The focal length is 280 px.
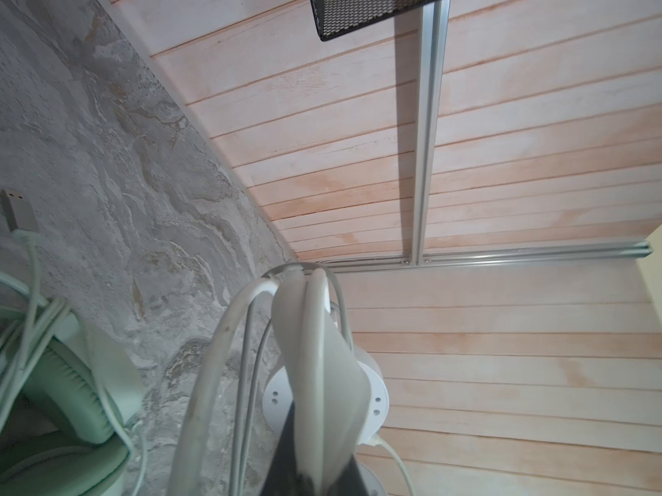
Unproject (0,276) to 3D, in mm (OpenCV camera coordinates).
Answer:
(-223, 18, 171)

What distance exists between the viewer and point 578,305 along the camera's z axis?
796 millimetres

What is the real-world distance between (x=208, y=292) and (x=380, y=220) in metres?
0.49

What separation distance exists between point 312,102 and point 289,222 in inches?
13.83

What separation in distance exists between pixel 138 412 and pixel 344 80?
480 mm

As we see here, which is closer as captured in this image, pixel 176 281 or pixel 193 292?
pixel 176 281

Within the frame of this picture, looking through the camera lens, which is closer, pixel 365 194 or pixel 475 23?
pixel 475 23

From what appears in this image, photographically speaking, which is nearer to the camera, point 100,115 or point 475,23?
point 100,115

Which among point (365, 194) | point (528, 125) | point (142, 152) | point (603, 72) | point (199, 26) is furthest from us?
point (365, 194)

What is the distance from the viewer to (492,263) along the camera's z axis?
2.873 feet

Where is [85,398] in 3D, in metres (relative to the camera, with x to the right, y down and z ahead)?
(-0.172, 0.098, 0.179)

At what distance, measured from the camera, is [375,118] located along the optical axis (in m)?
0.51

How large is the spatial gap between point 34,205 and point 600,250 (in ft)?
3.78

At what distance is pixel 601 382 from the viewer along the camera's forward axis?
720 millimetres

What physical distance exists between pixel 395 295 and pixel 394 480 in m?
0.46

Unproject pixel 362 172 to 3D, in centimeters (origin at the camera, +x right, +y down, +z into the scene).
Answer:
(6.6, -15.3, 62.5)

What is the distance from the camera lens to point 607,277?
808mm

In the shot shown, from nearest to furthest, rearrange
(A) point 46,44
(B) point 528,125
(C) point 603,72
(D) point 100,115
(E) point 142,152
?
(A) point 46,44, (D) point 100,115, (E) point 142,152, (C) point 603,72, (B) point 528,125

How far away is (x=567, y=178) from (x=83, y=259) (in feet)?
2.79

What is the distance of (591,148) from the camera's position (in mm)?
569

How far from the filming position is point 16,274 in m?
0.22

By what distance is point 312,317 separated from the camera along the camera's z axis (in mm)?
87

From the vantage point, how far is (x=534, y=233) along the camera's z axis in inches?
31.52
